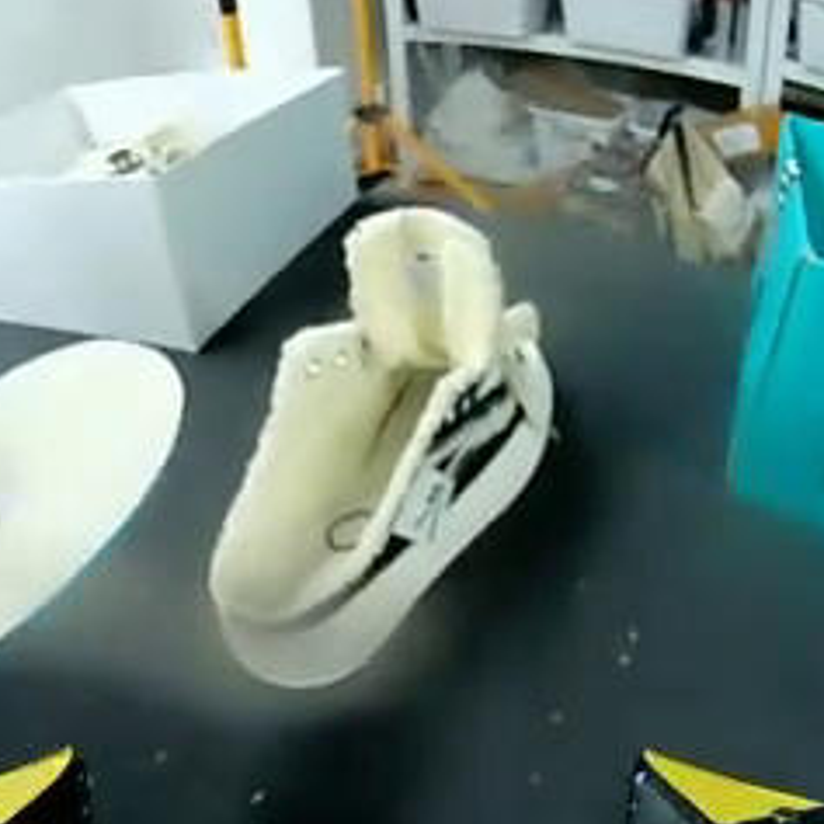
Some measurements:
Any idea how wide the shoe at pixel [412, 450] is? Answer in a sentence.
From the image, the width of the shoe at pixel [412, 450] is estimated at 12.4 centimeters.
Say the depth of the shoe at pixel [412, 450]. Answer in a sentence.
From the lens, the shoe at pixel [412, 450] is about 30.4 centimeters away.
